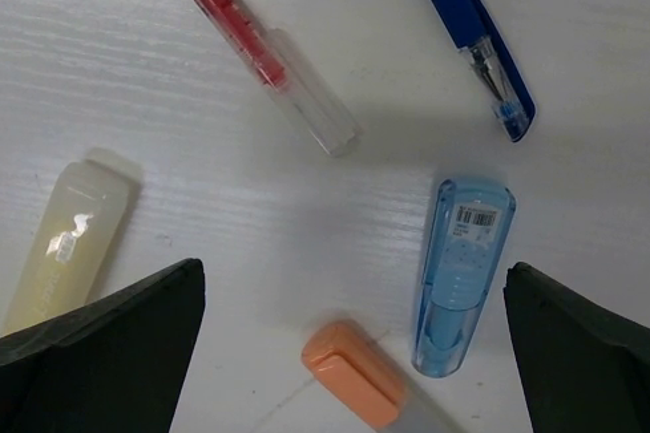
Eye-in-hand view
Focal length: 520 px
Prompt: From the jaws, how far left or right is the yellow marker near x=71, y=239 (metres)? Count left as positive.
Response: 0.100

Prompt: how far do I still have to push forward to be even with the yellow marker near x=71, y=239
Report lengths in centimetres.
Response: 2.6

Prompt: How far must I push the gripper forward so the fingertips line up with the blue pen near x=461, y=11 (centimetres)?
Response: 6.6

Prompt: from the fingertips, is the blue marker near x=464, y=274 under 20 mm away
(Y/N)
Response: N

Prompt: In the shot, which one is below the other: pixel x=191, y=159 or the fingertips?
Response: the fingertips

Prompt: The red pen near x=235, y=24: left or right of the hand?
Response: left

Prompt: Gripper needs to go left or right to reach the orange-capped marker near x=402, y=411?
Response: right

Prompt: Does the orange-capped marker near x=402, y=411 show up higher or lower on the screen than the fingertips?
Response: lower

